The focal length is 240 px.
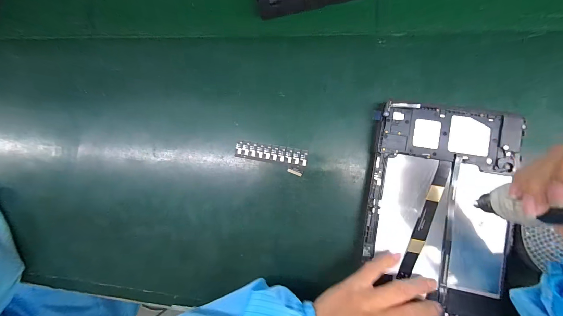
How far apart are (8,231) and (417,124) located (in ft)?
2.06

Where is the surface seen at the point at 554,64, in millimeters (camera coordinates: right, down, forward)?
(325, -111, 285)

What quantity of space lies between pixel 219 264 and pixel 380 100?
1.001 feet

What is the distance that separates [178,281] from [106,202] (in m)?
0.15

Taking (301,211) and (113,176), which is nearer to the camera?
(301,211)

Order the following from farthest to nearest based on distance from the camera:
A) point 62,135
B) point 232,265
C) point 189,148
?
1. point 62,135
2. point 189,148
3. point 232,265

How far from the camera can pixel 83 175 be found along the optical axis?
0.36 meters

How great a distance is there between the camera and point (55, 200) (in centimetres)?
35.8

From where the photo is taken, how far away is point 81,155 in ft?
1.27

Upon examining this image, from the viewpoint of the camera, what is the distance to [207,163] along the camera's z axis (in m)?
0.34

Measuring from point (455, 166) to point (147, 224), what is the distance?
1.319 feet

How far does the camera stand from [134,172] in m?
0.35

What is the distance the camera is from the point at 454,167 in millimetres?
272

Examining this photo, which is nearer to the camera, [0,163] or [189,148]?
[189,148]

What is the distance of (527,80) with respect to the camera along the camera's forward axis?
290mm

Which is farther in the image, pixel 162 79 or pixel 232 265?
pixel 162 79

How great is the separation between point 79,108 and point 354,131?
41.6cm

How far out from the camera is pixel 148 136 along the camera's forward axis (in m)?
0.36

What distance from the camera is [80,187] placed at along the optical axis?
355mm

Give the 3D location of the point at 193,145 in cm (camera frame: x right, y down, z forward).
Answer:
(-12.7, -1.9, 34.5)

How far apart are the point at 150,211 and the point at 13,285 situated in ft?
0.78

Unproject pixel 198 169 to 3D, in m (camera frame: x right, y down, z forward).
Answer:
(-0.118, 0.017, 0.341)

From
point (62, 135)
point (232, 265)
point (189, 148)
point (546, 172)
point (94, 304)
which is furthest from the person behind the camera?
point (94, 304)
